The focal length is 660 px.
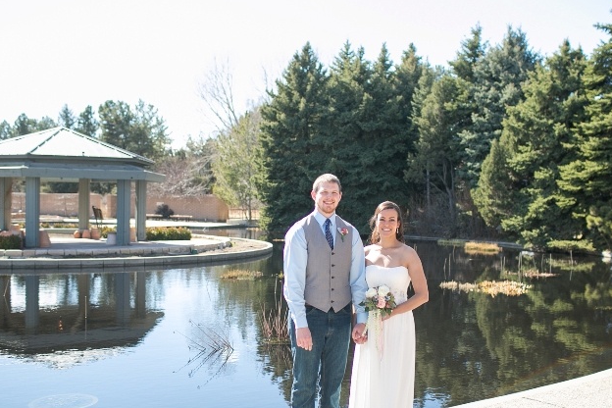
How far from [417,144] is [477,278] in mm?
17405

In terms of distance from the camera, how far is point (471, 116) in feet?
106

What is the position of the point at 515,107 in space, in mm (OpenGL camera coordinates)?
(8679, 4003, -27282)

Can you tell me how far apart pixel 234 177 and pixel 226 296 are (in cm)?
2784

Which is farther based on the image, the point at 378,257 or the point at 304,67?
the point at 304,67

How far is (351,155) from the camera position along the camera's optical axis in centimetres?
3386

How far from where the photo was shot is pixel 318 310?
13.5 feet

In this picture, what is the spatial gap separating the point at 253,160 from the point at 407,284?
3303 centimetres

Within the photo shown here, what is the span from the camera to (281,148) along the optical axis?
34.4 metres

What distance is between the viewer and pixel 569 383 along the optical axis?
18.9ft

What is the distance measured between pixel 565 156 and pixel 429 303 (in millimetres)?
15610

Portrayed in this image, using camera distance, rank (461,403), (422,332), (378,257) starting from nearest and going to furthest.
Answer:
1. (378,257)
2. (461,403)
3. (422,332)

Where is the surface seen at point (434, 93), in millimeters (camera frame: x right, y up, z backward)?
(6369, 5443, -32624)

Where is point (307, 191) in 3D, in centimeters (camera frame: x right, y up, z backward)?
(8, 62, -3341)

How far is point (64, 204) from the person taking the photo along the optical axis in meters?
49.6

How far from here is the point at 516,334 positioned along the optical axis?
9.64 meters

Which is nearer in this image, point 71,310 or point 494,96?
point 71,310

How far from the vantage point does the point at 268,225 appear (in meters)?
34.6

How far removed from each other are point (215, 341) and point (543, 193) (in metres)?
19.9

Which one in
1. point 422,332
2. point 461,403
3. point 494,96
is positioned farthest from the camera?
point 494,96

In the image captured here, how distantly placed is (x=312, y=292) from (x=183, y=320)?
6831 millimetres

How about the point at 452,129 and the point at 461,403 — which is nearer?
the point at 461,403

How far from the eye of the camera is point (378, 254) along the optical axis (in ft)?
14.3
